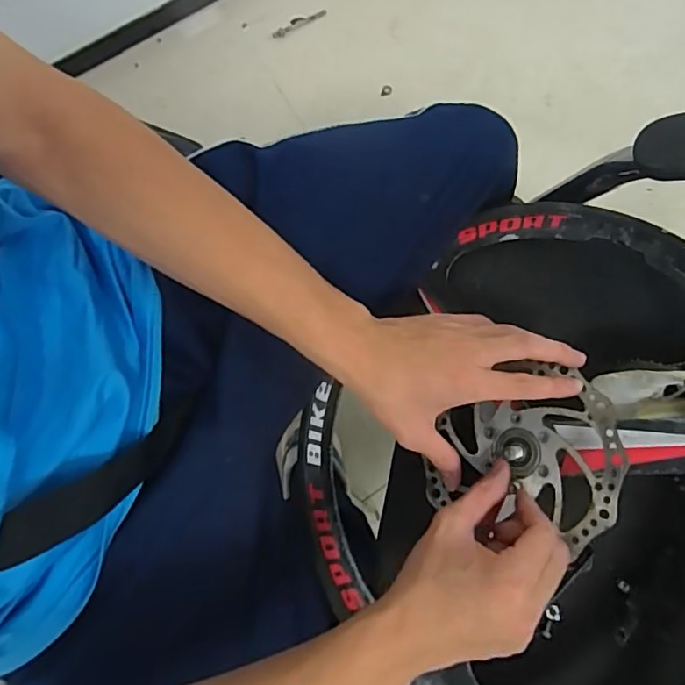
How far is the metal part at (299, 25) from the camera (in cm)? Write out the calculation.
Edge pixels: (271, 38), (325, 10)
True span ≈ 11.7 cm
Span in the image = √((325 − 271)² + (38 − 10)²) = 61 px
Focal length ≈ 540 px
Distance from the camera = focal length × true span ÷ span in the image = 540 × 11.7 ÷ 61 = 103.6 cm
